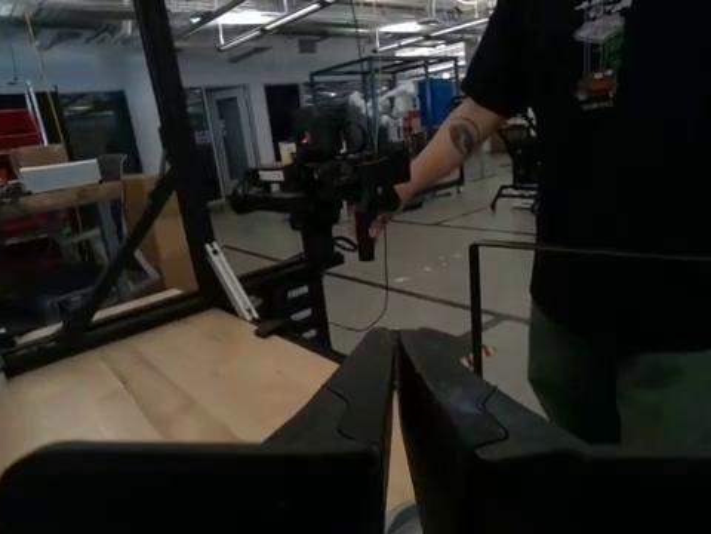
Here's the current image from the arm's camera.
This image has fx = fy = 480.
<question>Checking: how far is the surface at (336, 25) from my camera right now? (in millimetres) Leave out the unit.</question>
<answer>4924</answer>
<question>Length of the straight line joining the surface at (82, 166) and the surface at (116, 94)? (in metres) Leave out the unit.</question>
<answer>3.059</answer>
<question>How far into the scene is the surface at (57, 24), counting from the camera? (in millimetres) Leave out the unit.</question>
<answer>4335</answer>
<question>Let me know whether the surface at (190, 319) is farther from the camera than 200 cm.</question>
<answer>no</answer>
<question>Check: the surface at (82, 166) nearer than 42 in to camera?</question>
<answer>no</answer>
